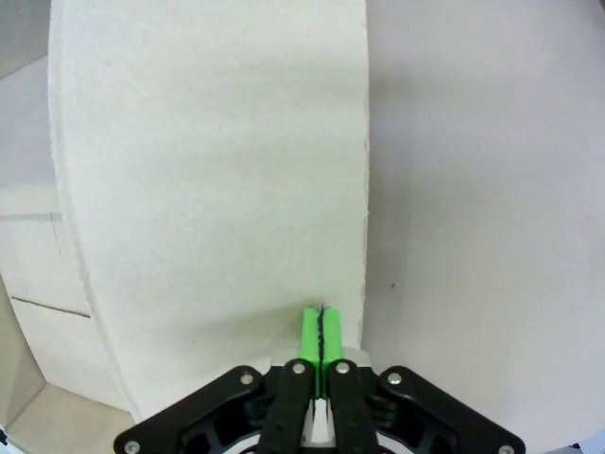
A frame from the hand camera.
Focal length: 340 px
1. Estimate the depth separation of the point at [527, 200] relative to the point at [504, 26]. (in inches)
1.3 in more distance.
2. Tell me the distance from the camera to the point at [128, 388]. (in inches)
It's roughly 5.1 in from the lens.
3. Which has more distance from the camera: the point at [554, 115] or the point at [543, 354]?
Probably the point at [543, 354].
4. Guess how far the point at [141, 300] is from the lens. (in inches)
4.8 in, roughly.
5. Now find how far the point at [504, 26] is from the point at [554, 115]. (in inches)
~2.5 in
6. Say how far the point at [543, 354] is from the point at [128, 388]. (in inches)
The distance is about 11.5 in.
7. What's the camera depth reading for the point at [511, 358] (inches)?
Estimated at 8.7 in.
